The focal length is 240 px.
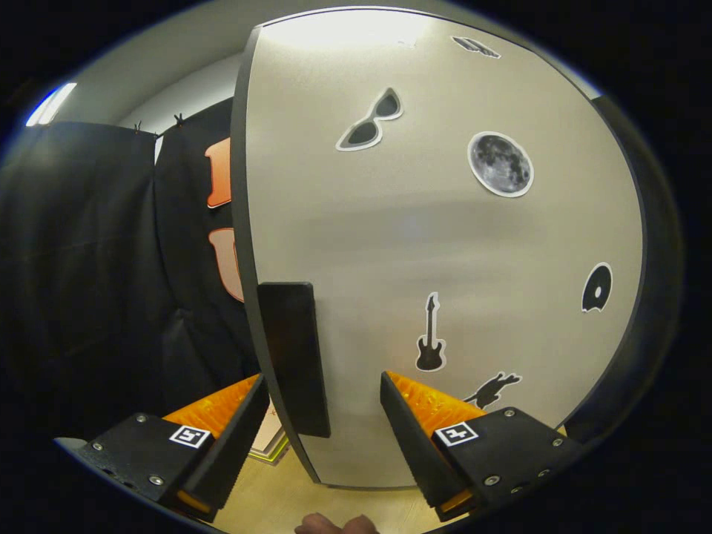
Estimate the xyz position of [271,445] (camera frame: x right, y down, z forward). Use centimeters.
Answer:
(-20.0, 52.9, 43.3)

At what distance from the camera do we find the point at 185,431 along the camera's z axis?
0.055m

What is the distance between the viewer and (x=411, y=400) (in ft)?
0.359

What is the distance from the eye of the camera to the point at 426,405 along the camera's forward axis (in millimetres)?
102

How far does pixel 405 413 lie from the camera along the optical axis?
0.318 feet

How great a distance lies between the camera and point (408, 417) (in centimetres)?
9.3

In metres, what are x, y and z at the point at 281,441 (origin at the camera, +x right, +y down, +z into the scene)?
(-0.176, 0.519, 0.449)

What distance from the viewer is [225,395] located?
10.2cm

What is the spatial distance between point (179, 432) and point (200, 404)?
3.4 cm

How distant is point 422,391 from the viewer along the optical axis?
0.116 m

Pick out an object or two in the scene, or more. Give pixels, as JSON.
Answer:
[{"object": "guitar sticker", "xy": [430, 334]}, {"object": "black handle", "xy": [292, 355]}]

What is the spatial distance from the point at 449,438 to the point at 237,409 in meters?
0.099

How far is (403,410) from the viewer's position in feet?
0.325
